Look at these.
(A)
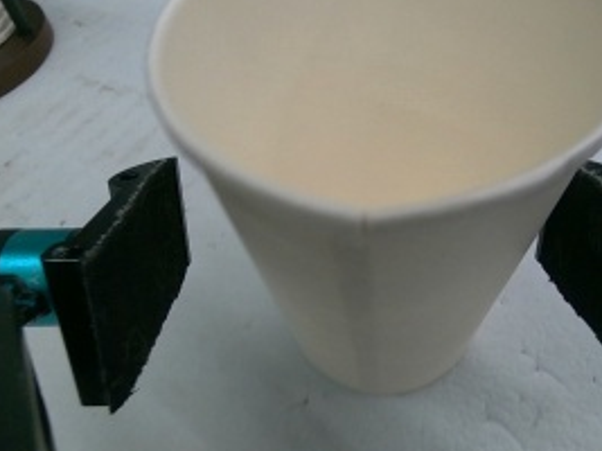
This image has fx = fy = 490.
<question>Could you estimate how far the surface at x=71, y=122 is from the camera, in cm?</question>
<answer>Approximately 21.8 cm.</answer>
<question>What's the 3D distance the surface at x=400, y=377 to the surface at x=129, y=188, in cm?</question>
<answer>Approximately 7.3 cm.</answer>
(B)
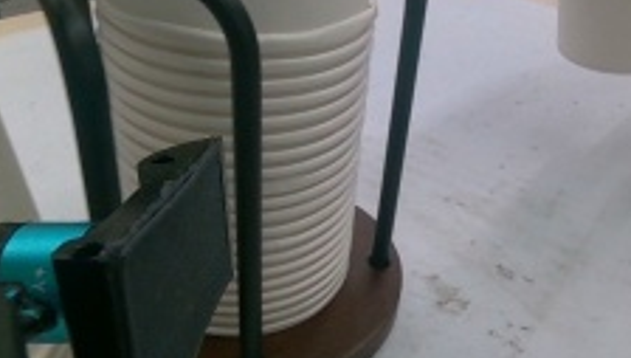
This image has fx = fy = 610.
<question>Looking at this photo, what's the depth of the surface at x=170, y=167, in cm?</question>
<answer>Approximately 9.1 cm.</answer>
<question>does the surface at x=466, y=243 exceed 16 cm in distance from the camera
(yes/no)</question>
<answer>Yes.</answer>
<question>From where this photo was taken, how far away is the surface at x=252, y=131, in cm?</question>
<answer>Approximately 13.6 cm.</answer>
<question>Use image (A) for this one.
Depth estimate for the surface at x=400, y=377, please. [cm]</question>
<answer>Approximately 11.5 cm.</answer>
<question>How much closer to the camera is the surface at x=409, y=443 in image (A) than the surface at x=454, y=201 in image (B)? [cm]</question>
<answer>16.7 cm.</answer>
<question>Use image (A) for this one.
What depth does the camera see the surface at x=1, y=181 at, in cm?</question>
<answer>Approximately 19.8 cm.</answer>
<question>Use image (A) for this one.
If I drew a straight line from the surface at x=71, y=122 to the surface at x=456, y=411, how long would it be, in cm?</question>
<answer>Approximately 19.2 cm.</answer>
